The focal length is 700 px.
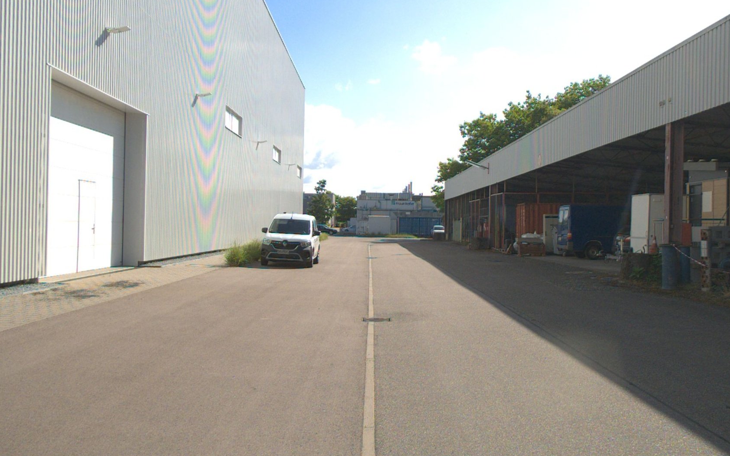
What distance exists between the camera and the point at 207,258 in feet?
88.3

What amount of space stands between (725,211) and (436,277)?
8.02 meters

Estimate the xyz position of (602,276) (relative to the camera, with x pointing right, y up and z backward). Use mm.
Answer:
(6765, -1320, -19833)

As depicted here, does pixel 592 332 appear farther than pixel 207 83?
No

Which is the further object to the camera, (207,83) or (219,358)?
(207,83)

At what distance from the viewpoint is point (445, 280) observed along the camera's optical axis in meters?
19.7

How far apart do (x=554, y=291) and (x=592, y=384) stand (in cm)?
948

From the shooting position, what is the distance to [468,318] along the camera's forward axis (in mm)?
11630

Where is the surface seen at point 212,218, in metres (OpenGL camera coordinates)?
(-6.53, 0.38, -30.08)

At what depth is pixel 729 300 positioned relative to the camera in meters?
13.4

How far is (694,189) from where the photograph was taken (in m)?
20.8

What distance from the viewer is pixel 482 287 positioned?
56.5ft

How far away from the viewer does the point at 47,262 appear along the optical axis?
14890 mm

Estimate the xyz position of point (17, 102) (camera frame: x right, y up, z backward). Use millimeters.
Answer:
(-6630, 2290, -13526)

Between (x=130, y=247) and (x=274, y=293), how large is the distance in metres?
7.73

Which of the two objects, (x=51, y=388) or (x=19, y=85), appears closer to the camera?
(x=51, y=388)

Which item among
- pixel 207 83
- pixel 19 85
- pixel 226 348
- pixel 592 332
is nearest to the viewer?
pixel 226 348

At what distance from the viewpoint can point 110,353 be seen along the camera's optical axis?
7969 mm

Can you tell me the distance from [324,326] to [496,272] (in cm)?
1242

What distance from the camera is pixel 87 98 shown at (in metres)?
18.5

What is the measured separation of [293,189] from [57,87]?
149ft

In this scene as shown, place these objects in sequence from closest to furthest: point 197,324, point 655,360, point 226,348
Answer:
1. point 655,360
2. point 226,348
3. point 197,324

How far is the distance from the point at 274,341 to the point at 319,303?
466cm
